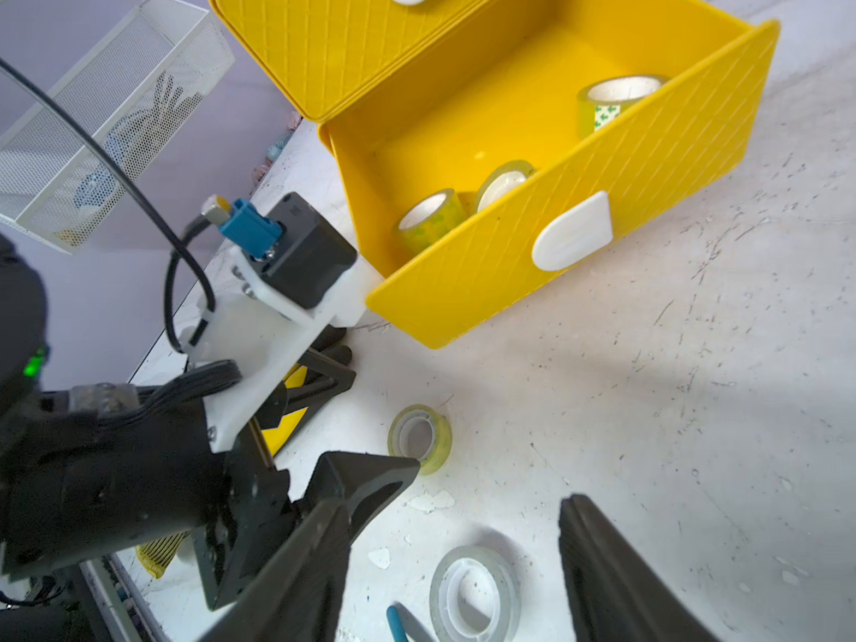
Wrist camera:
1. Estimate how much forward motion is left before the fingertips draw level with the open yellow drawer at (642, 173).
0.103 meters
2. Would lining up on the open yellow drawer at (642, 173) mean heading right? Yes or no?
Yes
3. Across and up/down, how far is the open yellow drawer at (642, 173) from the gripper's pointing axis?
0.081 meters to the right and 0.065 meters up
